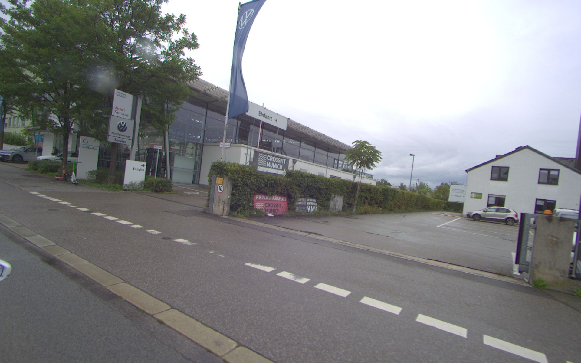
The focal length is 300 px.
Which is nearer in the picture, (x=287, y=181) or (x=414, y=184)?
(x=287, y=181)

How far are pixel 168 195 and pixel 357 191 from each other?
11.4 m

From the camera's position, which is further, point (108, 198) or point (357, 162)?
point (357, 162)

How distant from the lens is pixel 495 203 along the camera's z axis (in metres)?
30.0

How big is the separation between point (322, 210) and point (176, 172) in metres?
13.1

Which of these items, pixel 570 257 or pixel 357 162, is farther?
pixel 357 162

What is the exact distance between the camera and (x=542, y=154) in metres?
27.9

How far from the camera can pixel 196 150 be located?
24.6 metres

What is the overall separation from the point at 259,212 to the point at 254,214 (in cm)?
27

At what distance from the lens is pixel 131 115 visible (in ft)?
49.3

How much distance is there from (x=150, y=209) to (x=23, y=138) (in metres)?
49.9

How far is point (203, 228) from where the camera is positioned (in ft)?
25.2

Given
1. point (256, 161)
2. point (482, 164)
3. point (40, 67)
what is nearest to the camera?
point (256, 161)

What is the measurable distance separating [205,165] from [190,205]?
40.2ft

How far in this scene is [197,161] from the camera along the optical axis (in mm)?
24440

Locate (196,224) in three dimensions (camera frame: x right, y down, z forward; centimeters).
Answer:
(-261, 91, 816)

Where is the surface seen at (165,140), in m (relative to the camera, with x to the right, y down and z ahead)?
(-9.06, -3.37, 21.43)

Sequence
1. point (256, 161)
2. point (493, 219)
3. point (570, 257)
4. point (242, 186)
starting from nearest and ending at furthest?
point (570, 257), point (242, 186), point (256, 161), point (493, 219)

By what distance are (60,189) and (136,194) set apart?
116 inches

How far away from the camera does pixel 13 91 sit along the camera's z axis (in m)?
16.8

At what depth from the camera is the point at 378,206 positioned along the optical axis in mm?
23537

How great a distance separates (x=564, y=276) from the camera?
204 inches

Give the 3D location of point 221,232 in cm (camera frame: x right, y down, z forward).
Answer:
(-174, 102, 740)
